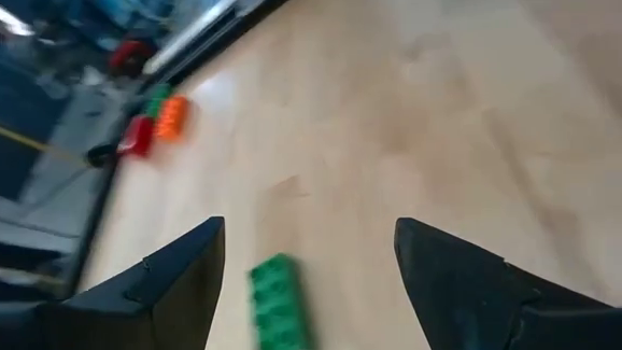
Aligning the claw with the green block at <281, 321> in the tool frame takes 1.0 centimeters left and 9.7 centimeters down.
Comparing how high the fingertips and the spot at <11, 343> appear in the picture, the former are higher.
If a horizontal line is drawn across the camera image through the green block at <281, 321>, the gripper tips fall above it.
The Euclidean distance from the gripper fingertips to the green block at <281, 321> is 12.1 centimeters.
